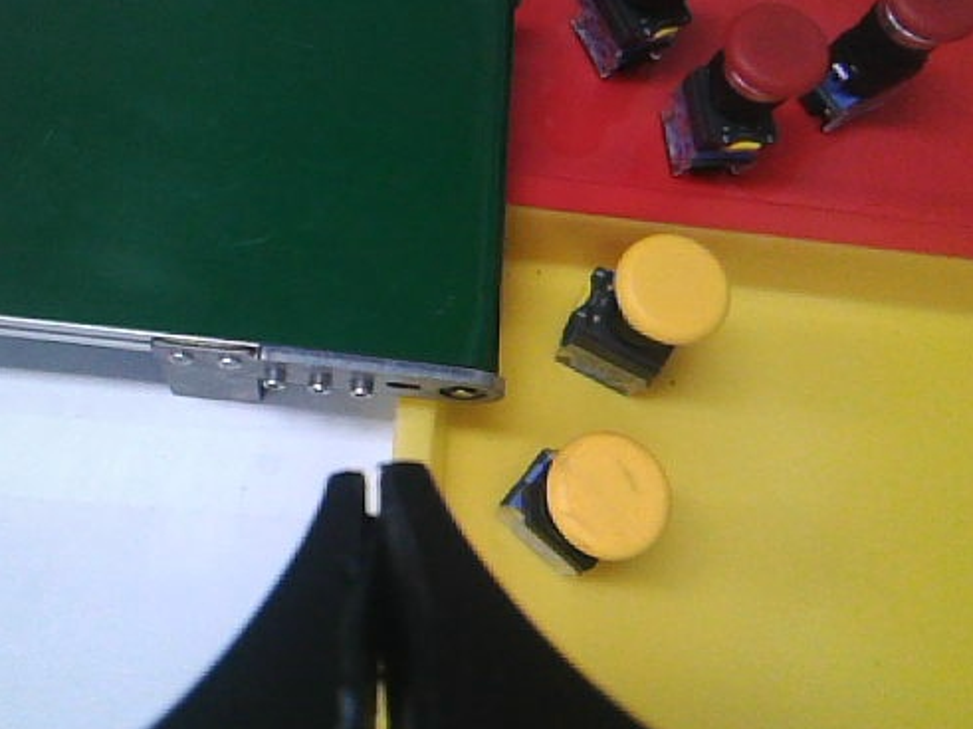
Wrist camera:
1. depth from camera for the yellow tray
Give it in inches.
14.2
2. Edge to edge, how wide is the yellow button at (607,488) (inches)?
1.4
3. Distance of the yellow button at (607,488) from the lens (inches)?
11.7
